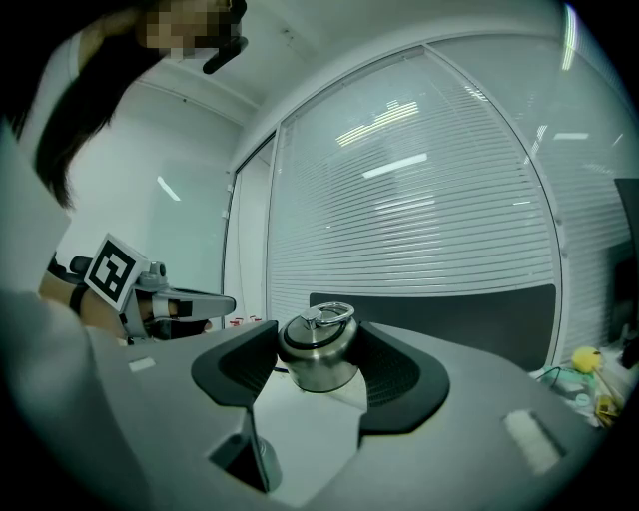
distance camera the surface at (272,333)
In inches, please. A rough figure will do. 3 in or so.
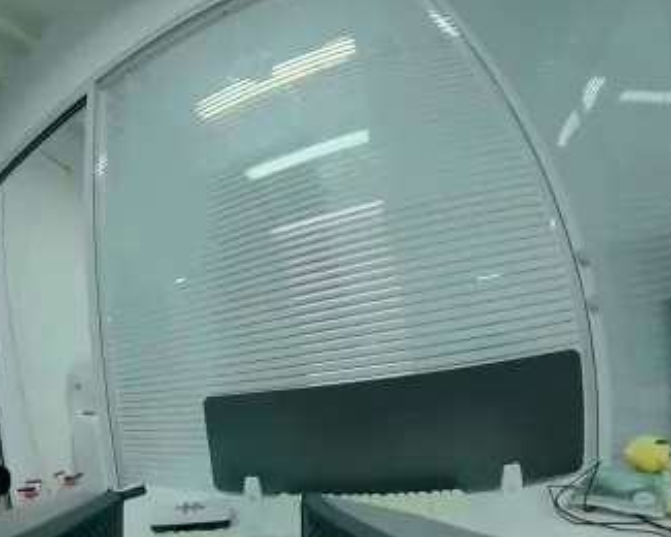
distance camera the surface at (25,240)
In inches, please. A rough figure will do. 48 in or so.
